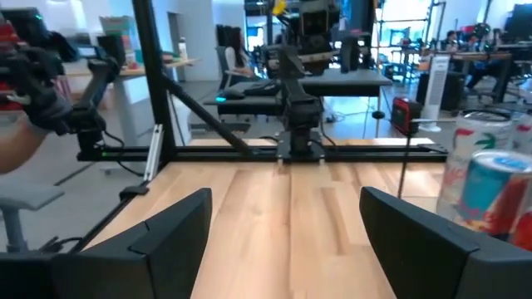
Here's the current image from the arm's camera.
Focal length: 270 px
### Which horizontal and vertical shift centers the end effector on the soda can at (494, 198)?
Right by 21.7cm, then down by 8.0cm.

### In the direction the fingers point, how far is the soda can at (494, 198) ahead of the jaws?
13.5cm.

